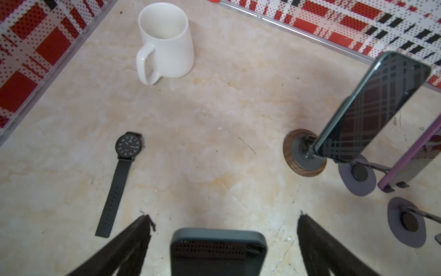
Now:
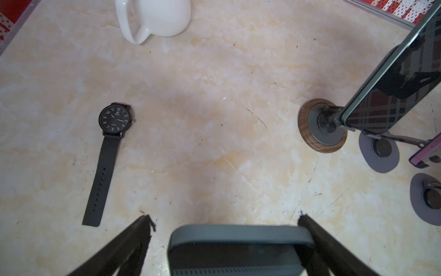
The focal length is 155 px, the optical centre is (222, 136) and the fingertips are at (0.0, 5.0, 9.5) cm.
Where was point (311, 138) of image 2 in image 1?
[294, 163]
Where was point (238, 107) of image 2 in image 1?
[231, 136]
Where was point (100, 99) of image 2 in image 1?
[117, 129]
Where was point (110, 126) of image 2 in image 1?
[124, 151]
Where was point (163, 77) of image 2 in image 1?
[169, 110]
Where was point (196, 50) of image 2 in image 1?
[197, 88]
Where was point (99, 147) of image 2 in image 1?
[113, 169]
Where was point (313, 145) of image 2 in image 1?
[296, 170]
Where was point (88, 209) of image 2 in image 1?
[101, 222]
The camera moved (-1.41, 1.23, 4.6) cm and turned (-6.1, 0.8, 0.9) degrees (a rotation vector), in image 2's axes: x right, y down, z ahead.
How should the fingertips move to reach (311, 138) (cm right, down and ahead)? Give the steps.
Match in image 1: (294, 163)
Lens distortion: small
With the camera's turn undone = (294, 163) rotated by (6.1, -0.8, -0.9) degrees = (291, 145)
Disparity in x = 291 - 311 = -20 px
Pixels from centre = 291 - 222 = 69 px
Depth = (focal length * move right - pixels from centre * move ahead) / disparity = (155 * (-1.41) - 69 * 4.6) / (-20) = (-218.55 - 317.4) / (-20) = -535.95 / (-20) = 26.8 cm
Right of the camera = (x - centre x) * depth / focal length = (311 - 222) * 26.8 / 155 = 15.4 cm
Down from the camera = (y - centre y) * depth / focal length = (138 - 136) * 26.8 / 155 = 0.3 cm
Offset = (right, down, depth) - fingertips = (15.4, 0.3, 26.8) - (0.0, 5.0, 9.5) = (15.4, -4.7, 17.3) cm
Between the fingers? no
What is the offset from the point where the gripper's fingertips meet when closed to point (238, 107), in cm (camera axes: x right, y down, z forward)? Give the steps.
Match in image 1: (231, 136)
Lens distortion: small, but non-square pixels can throw off triangulation
Depth by eye ≈ 26.2 cm
Right of the camera ≈ 2.8 cm
Down from the camera ≈ -4.5 cm
Offset = (right, down, depth) - fingertips = (2.8, -4.5, 26.2) - (0.0, 5.0, 9.5) = (2.8, -9.5, 16.7) cm
Between the fingers? no
